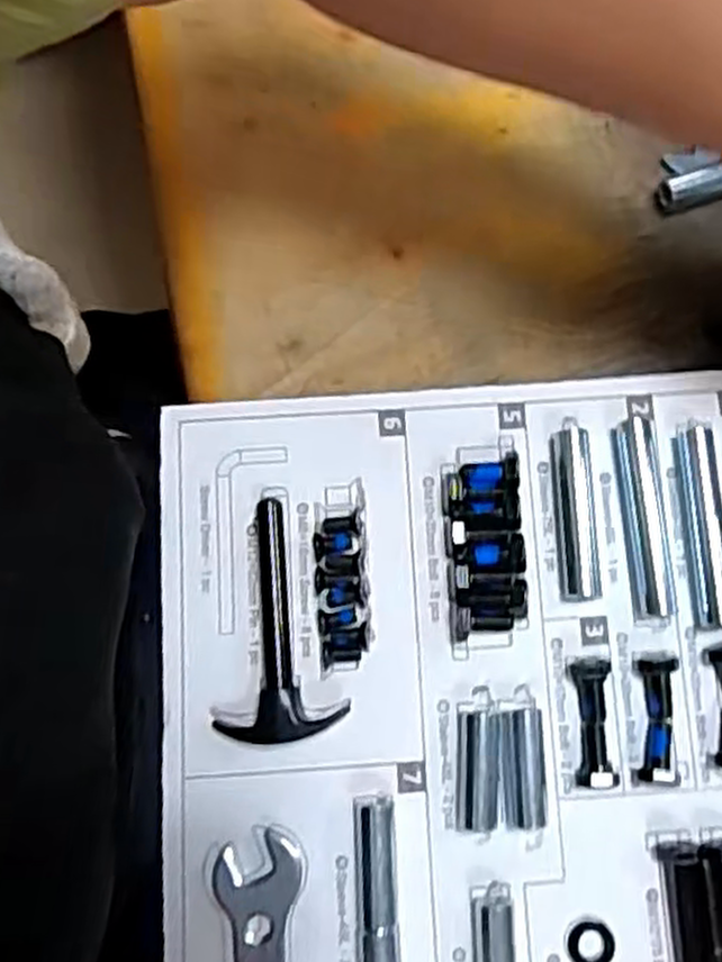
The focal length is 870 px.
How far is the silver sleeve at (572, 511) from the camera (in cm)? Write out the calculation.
Endpoints: (567, 422), (582, 601)
Actual size ≈ 8.1 cm
Size in the image = sqrt((582 - 567)^2 + (601 - 422)^2) = 180 px
Depth = focal length * actual size / size in the image = 870 * 8.1 / 180 = 39.1 cm
